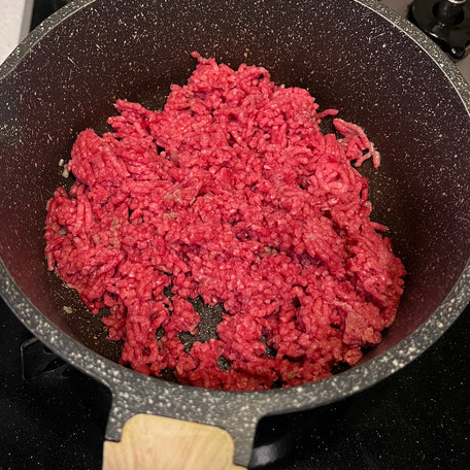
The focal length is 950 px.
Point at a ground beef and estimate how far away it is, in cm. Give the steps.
Position in the image: (228, 233)
Edge pixels: (70, 162), (395, 310)
Span in the image = √((395 - 70)² + (310 - 162)²) = 357 px
True span ≈ 14.4 cm
Depth = focal length · true span / span in the image = 950 · 14.4 / 357 = 38.3 cm
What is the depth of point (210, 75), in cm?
41.2
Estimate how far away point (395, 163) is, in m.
0.403
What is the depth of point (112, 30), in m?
0.392
